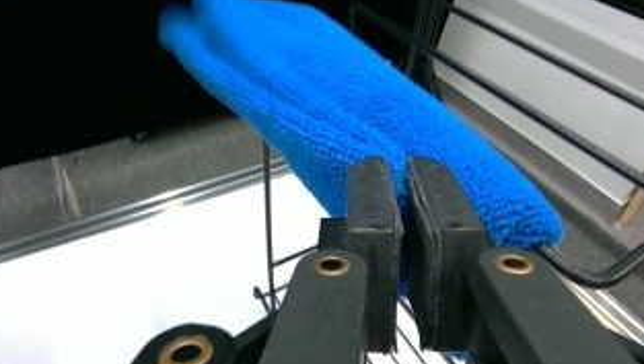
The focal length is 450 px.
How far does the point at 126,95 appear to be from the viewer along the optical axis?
4.374 feet

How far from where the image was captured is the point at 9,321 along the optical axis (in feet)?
1.26

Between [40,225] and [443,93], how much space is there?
57.10 inches

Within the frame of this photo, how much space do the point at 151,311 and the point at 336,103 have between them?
0.32 metres

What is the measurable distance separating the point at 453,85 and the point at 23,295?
1.61 metres

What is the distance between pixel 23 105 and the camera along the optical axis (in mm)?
1222

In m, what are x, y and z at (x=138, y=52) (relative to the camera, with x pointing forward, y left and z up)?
(1.264, 0.505, 0.361)

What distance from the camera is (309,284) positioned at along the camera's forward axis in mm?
65

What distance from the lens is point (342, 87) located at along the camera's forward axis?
0.15 m

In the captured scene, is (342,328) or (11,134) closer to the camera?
(342,328)

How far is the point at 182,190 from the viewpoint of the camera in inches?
54.85

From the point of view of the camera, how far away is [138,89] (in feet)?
4.39

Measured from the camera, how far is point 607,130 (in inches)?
49.17

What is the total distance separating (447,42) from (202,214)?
4.829 feet

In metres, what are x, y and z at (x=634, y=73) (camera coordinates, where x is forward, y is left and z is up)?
(1.135, -0.848, 0.296)

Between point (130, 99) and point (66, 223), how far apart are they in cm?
38.8

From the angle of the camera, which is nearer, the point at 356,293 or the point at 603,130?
the point at 356,293

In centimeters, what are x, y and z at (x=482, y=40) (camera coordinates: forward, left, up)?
(154.2, -57.6, 50.9)

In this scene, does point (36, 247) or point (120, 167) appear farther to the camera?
point (120, 167)

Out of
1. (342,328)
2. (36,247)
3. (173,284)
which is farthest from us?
(36,247)

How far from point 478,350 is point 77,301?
1.348ft

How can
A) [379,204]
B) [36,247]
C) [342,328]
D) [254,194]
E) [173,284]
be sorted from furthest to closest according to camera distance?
[36,247] > [254,194] > [173,284] > [379,204] > [342,328]

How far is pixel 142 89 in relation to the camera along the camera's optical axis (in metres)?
1.35
